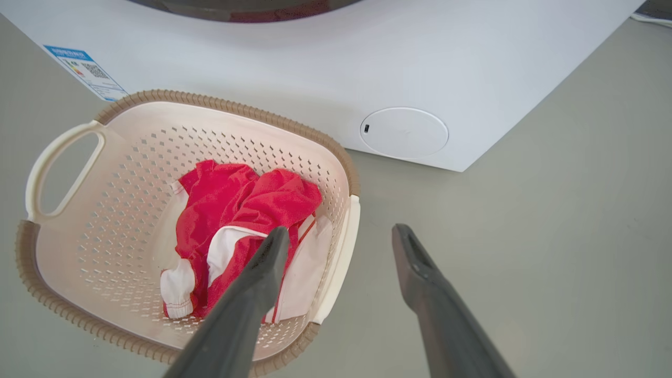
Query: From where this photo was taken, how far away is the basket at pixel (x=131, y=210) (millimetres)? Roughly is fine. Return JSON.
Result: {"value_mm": 327}
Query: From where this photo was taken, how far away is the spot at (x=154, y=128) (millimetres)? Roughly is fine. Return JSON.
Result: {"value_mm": 310}
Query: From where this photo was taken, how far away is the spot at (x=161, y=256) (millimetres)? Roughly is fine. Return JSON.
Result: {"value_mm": 351}
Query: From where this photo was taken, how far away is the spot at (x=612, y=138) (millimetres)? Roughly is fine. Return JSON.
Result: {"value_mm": 437}
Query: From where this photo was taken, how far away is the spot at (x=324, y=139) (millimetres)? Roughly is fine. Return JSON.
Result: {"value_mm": 267}
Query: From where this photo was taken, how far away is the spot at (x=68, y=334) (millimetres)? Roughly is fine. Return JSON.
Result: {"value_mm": 331}
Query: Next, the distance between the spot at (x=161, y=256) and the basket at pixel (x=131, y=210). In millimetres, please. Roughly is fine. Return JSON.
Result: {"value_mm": 72}
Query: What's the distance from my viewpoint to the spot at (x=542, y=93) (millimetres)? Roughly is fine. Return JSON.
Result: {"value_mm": 242}
